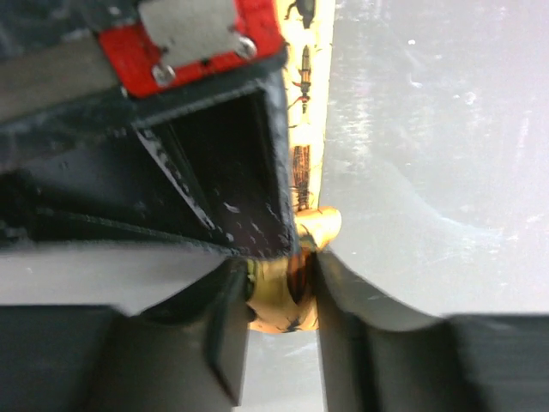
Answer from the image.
depth of pixel (123, 160) ... 0.081 metres
pixel (513, 95) range from camera ... 0.150 metres
more remote of pixel (527, 16) and pixel (512, 203) ... Pixel (512, 203)
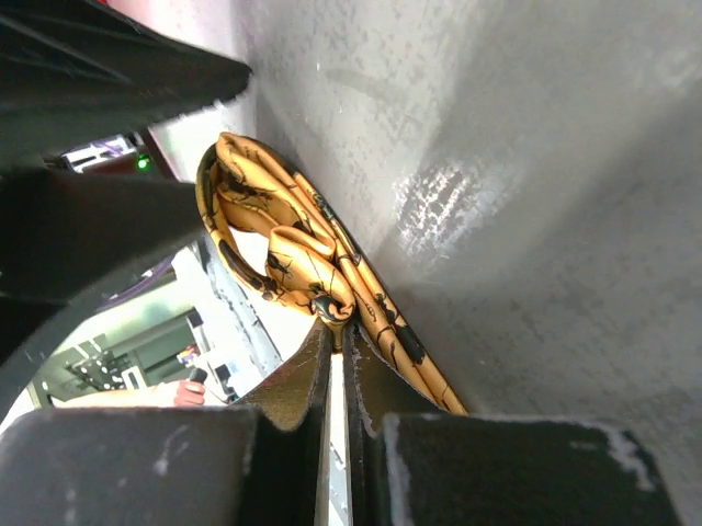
depth of pixel (252, 192) ... 0.138 metres
pixel (319, 199) range from camera ... 0.133 metres
more remote of pixel (346, 79) and pixel (624, 400) ... Pixel (346, 79)
